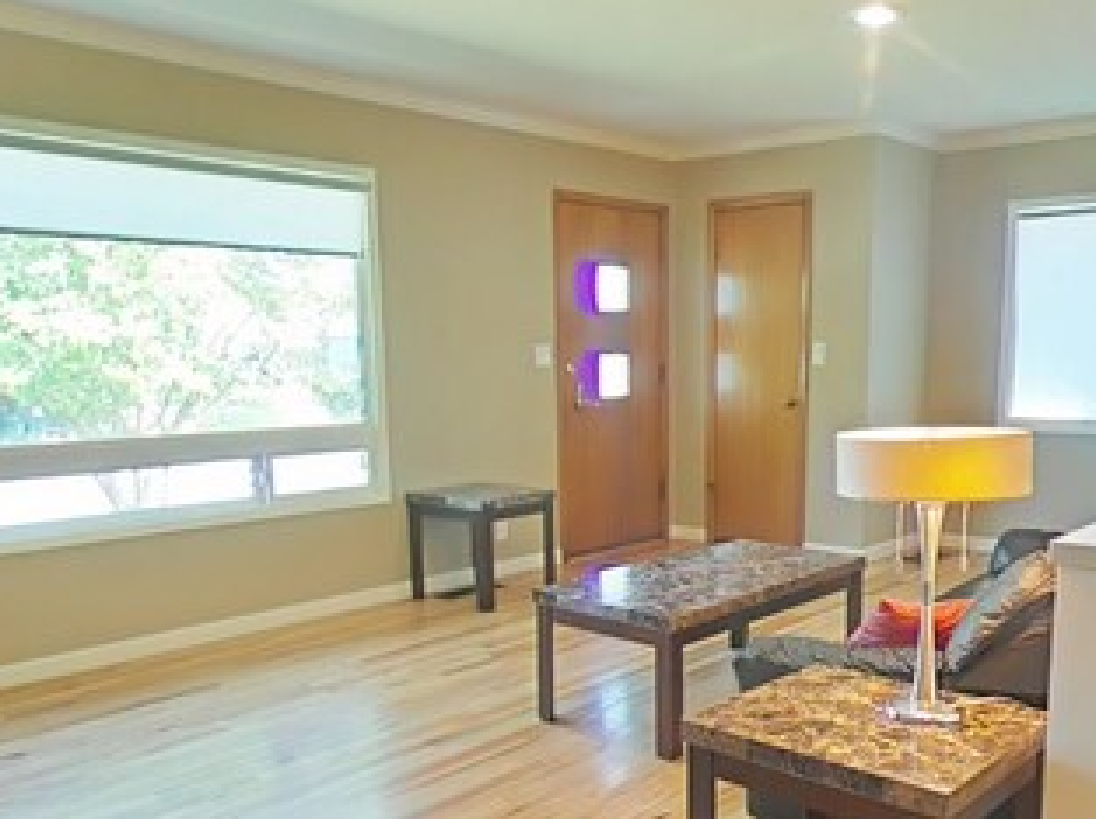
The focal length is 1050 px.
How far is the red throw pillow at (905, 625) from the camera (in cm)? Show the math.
Opposite edges: (849, 643), (969, 599)
True size ≈ 35.5 cm
Apparent size = sqrt((969 - 849)^2 + (643 - 599)^2) = 128 px
Distance from the camera = focal length * true size / apparent size = 1050 * 35.5 / 128 = 291.2 cm
